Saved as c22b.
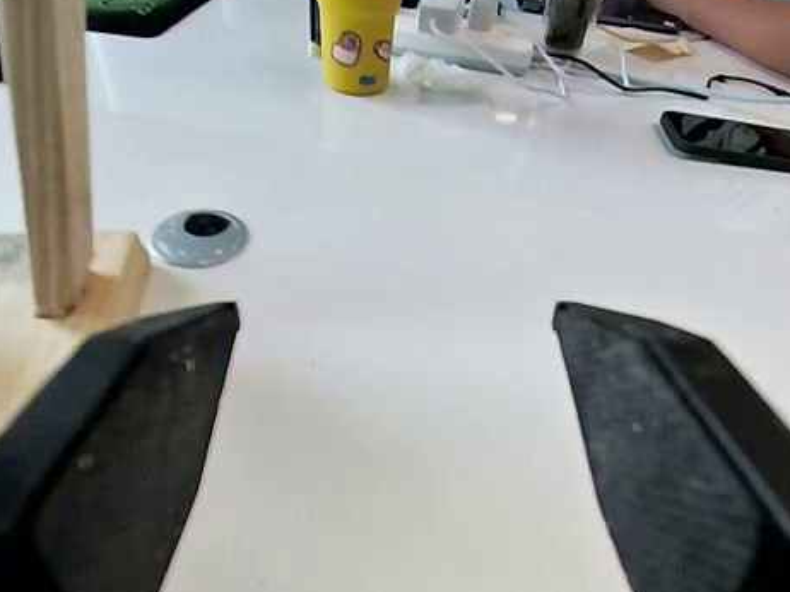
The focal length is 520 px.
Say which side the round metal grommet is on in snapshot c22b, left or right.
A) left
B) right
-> A
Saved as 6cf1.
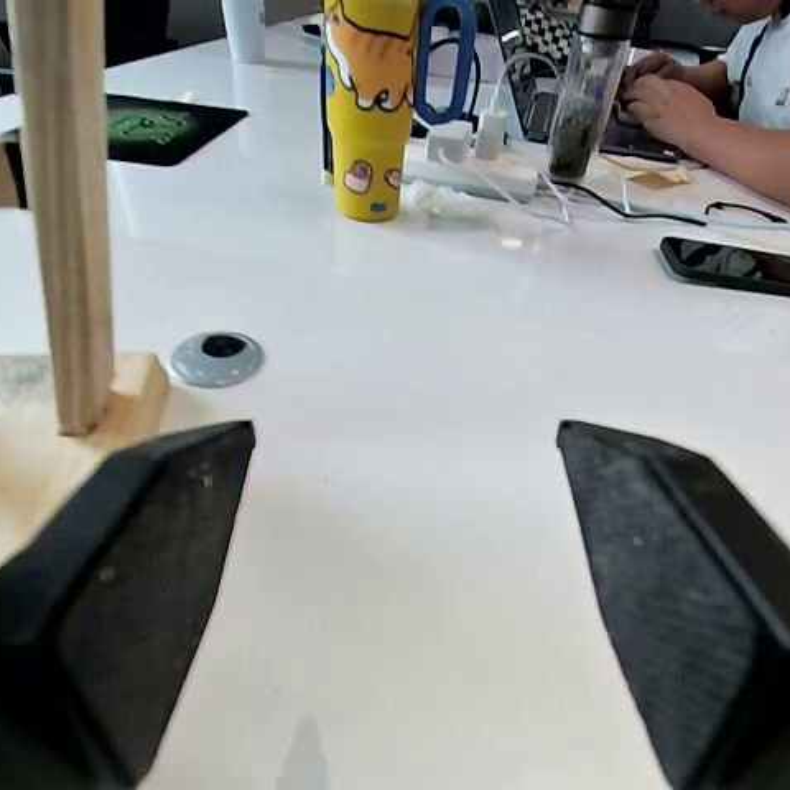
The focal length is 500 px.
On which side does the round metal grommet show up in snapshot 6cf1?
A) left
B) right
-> A
